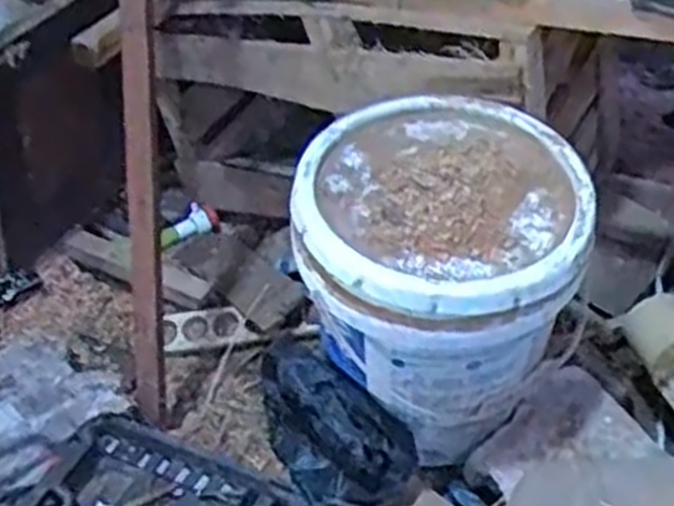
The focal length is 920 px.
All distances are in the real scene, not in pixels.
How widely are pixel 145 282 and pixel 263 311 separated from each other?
257 millimetres

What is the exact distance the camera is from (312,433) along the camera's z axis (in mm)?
1135

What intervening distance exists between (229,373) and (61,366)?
0.223 meters

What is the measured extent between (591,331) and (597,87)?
14.46 inches

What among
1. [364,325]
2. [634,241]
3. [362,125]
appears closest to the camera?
[364,325]

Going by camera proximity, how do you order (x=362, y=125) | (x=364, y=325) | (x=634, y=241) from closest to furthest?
(x=364, y=325) < (x=362, y=125) < (x=634, y=241)

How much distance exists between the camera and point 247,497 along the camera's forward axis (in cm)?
103.3

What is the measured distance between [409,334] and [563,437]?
286mm

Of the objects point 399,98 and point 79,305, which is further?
point 79,305

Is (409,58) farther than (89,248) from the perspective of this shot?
No

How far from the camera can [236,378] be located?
126.0 centimetres

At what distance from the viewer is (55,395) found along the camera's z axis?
1132 millimetres

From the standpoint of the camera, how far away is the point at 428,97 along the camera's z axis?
1.079m

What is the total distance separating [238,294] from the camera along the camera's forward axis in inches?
52.87

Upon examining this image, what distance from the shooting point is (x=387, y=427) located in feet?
3.369

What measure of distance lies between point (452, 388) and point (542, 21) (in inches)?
16.29

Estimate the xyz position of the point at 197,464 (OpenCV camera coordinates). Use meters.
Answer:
(-0.162, 0.246, 1.074)

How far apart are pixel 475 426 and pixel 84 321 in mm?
624

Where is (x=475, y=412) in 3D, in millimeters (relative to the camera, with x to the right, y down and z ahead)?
(153, 176, 1018)

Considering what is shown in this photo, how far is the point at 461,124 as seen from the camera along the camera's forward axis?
1041 mm

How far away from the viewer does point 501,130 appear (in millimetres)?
1026

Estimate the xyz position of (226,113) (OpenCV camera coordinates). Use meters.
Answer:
(-0.183, -0.230, 1.523)

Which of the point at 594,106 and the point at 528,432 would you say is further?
the point at 594,106
